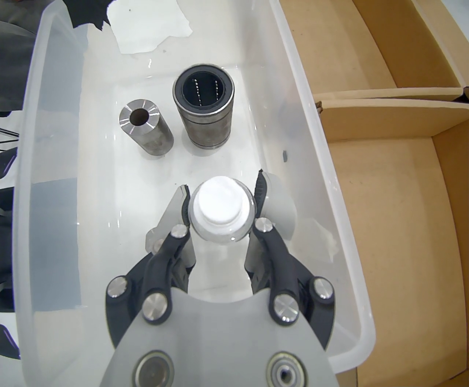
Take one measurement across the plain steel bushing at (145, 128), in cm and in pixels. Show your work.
Real span: about 3.4 cm
Edge pixels: (134, 140), (160, 114)
Span in the image = sqrt((160 - 134)^2 + (140 - 114)^2) = 37 px
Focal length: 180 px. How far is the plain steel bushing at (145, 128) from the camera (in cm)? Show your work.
Depth = focal length * real span / span in the image = 180 * 3.4 / 37 = 16.5 cm
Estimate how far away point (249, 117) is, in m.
0.21
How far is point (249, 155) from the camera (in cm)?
20.6
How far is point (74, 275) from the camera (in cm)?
17.5
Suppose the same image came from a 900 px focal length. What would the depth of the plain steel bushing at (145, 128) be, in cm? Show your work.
Depth = focal length * real span / span in the image = 900 * 3.4 / 37 = 82.7 cm
